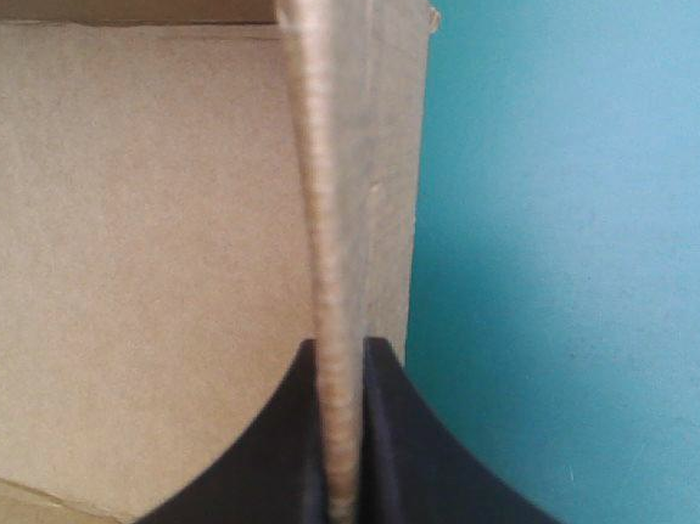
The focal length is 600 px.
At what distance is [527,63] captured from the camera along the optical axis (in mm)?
330

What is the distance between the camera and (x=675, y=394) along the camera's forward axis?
28.9 cm

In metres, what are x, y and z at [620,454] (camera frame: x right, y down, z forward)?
(0.127, 0.090, 0.294)

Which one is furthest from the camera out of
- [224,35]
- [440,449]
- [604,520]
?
[604,520]

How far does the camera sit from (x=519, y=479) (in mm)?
307

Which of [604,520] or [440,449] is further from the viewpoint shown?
[604,520]

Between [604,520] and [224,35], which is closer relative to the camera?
[224,35]

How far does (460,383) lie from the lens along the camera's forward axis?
0.322m

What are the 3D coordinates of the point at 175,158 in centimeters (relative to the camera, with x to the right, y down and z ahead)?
(-5.9, -3.5, 20.0)

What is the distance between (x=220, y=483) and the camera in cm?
7.2

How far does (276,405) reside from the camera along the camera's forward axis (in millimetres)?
93

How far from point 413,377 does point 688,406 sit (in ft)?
0.424

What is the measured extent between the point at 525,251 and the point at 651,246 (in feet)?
0.193

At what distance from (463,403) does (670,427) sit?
0.094m

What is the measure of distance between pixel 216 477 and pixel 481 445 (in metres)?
0.264

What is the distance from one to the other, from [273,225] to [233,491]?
134mm

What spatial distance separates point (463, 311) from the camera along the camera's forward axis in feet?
1.068

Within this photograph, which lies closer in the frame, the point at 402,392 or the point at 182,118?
the point at 402,392

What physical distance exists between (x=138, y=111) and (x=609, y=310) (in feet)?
0.774

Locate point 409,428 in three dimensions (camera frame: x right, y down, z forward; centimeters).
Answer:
(0.8, 2.3, 8.7)

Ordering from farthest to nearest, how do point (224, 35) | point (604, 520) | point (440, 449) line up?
point (604, 520) → point (224, 35) → point (440, 449)

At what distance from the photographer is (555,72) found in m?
0.325

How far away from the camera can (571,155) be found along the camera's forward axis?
0.317 metres
